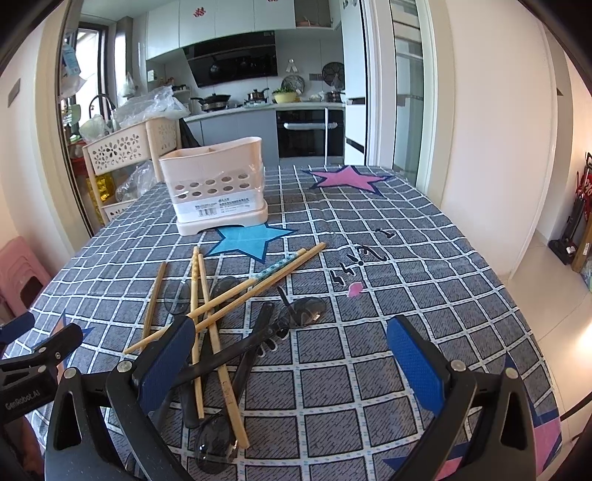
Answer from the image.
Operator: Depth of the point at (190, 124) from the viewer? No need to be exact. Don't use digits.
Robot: one thousand six hundred ninety-five millimetres
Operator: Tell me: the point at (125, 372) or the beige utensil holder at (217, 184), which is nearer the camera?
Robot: the point at (125, 372)
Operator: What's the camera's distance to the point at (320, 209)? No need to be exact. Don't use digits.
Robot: three hundred ninety-two millimetres
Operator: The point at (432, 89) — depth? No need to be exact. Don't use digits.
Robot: four hundred twenty millimetres
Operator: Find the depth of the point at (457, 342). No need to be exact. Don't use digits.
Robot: one hundred sixty-one millimetres
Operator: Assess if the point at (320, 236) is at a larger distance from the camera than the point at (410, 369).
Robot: yes
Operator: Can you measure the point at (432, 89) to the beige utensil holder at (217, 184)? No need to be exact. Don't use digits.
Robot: six hundred thirty-five millimetres
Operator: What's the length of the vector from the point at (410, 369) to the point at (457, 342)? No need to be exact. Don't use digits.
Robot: one hundred forty-four millimetres
